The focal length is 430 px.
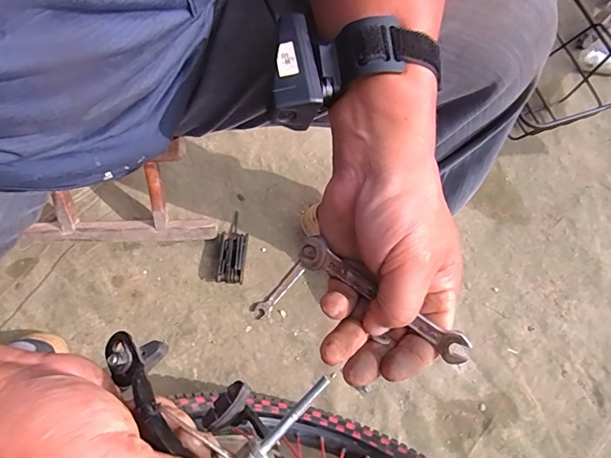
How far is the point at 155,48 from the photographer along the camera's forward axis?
0.867 feet

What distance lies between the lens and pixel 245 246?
0.728m

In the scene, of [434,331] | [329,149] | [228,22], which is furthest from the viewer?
[329,149]

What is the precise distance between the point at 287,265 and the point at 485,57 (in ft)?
1.601

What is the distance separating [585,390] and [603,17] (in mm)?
750

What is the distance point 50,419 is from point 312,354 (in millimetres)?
560

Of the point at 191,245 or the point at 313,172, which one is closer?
the point at 191,245

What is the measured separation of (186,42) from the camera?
298mm

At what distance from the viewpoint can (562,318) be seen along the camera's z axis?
0.740 meters

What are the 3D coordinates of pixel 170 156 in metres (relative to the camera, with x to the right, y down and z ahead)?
(-0.145, -0.078, 0.464)

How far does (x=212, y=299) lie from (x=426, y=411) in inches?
15.13

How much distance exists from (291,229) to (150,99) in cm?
48.2

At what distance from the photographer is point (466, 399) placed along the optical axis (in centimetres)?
69.0

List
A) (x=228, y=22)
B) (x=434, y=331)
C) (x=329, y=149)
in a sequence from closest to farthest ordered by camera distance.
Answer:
(x=434, y=331) < (x=228, y=22) < (x=329, y=149)

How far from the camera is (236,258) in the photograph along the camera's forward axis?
2.328 feet

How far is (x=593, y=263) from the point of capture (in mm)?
773

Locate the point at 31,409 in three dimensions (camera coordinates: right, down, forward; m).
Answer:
(-0.108, 0.071, 0.171)

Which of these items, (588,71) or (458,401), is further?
(588,71)

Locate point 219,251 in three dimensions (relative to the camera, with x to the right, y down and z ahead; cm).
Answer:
(-14.5, 3.9, 73.1)

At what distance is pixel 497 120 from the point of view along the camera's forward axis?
393 millimetres

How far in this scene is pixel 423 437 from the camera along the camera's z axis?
66.7 cm

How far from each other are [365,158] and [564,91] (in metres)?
0.838
